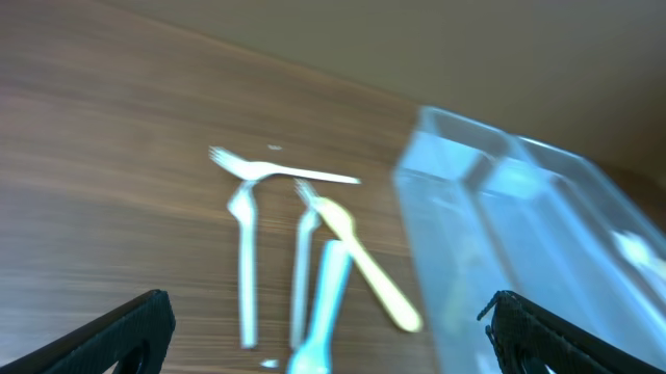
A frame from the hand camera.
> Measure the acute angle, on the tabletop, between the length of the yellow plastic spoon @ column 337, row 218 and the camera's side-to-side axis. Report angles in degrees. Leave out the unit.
54
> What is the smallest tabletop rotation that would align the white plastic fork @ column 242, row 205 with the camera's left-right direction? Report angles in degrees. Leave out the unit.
76
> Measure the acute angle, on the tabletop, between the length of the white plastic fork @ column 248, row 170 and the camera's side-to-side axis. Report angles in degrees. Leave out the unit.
6
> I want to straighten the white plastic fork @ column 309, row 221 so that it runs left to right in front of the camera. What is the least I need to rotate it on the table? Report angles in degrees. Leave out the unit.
86
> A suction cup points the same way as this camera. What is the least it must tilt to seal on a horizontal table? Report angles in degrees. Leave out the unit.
51
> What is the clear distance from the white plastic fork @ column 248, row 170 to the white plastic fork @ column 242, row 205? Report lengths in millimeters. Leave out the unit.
13
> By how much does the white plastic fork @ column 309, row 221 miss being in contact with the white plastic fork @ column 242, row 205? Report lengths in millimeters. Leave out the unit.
24
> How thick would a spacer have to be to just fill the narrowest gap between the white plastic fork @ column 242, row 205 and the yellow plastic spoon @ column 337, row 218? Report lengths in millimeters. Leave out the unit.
49
